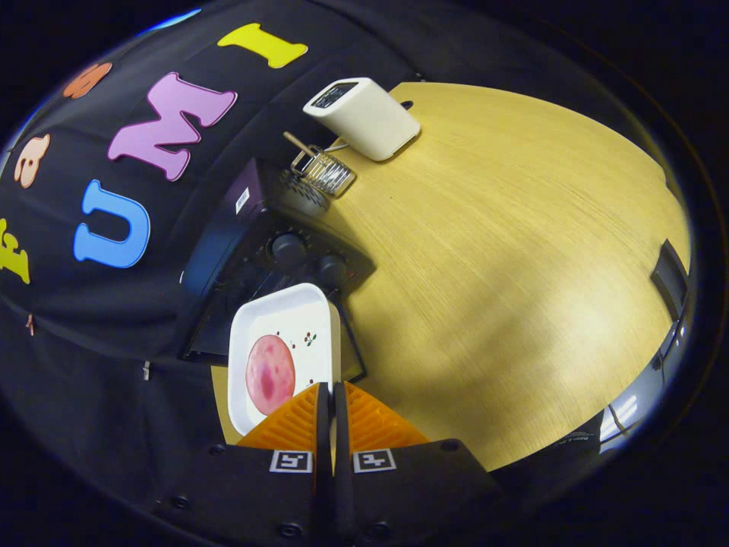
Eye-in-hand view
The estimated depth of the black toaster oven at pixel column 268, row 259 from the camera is 247mm.
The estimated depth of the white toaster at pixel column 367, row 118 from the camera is 313mm.
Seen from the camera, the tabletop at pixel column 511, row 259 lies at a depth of 241mm.
